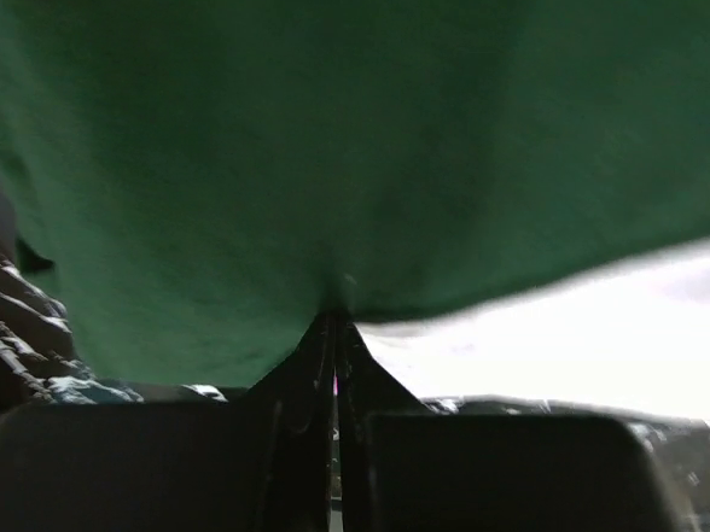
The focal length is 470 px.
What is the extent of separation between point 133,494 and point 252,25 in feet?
0.292

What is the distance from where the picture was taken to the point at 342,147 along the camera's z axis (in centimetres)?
11.0

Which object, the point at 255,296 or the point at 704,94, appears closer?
the point at 704,94

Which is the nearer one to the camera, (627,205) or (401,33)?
(401,33)

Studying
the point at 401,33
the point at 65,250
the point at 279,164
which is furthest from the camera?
the point at 65,250

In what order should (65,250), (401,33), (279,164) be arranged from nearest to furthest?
(401,33)
(279,164)
(65,250)

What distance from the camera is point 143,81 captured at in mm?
103

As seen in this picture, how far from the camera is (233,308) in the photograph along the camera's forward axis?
0.144m

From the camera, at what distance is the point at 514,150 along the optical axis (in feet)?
0.355

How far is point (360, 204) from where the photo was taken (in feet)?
0.391

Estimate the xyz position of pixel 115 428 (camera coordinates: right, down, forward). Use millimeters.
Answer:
(-18, 12, 35)

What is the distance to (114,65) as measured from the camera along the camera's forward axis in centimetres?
10.0

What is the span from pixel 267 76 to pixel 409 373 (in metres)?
0.122

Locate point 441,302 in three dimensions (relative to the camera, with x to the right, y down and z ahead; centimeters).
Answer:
(2.5, 1.1, 14.0)

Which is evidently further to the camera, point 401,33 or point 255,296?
point 255,296

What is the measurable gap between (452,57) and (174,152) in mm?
68

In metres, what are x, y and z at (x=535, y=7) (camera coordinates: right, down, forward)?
(0.034, -0.049, 0.088)

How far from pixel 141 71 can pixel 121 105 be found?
10 millimetres

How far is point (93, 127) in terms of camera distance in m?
0.110

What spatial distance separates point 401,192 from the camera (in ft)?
0.381

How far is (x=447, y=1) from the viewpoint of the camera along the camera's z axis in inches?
3.47

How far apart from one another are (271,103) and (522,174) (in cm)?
6.1
